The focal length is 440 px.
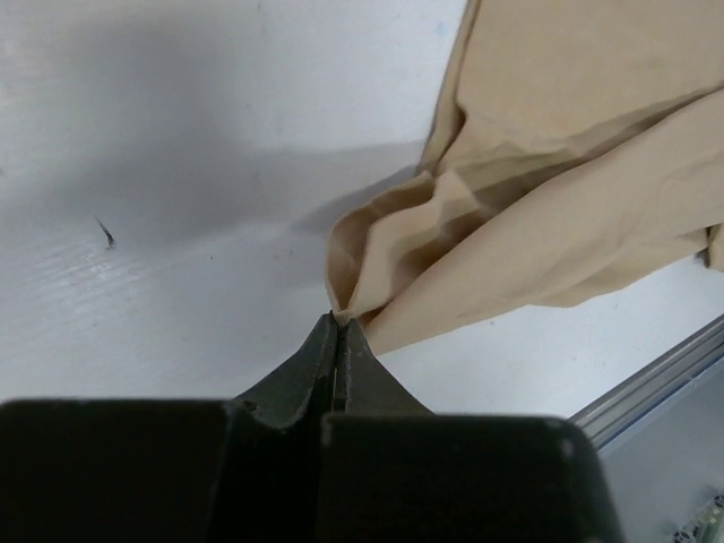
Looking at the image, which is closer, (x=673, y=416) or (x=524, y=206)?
(x=524, y=206)

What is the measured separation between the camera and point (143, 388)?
0.684ft

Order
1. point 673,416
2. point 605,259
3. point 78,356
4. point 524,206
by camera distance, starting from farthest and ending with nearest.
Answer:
point 673,416
point 605,259
point 524,206
point 78,356

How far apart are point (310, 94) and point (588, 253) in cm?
21.5

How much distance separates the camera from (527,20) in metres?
0.23

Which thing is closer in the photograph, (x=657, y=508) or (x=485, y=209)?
(x=485, y=209)

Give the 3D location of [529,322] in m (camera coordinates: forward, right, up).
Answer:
(0.334, 0.129, -0.037)

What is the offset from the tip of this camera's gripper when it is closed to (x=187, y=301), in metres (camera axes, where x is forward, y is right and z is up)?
(0.053, -0.073, 0.005)

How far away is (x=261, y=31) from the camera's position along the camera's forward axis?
0.17 meters

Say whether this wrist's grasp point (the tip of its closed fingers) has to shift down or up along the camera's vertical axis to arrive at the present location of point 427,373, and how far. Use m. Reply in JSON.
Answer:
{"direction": "down", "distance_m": 0.050}

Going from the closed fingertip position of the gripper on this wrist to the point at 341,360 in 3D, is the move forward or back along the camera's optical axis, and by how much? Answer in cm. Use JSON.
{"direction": "back", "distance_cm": 4.0}

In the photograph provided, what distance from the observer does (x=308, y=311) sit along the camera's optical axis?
9.29 inches

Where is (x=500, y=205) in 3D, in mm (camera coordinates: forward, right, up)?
(270, 86, 42)

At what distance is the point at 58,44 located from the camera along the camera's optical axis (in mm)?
147

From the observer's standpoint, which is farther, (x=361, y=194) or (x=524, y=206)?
(x=524, y=206)

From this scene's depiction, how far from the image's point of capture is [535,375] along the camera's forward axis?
36.8cm

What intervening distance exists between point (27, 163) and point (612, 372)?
1.571 ft

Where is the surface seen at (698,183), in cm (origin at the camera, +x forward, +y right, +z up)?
(32.2, 24.9, 6.7)

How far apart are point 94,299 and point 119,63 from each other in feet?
0.30

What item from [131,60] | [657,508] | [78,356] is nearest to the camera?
[131,60]

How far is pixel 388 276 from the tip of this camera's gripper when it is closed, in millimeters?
77

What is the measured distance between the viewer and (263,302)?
0.22 m

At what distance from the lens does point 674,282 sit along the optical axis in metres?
0.42

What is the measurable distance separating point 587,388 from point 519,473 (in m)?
0.45

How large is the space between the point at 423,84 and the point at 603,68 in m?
0.13

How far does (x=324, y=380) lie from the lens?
92mm
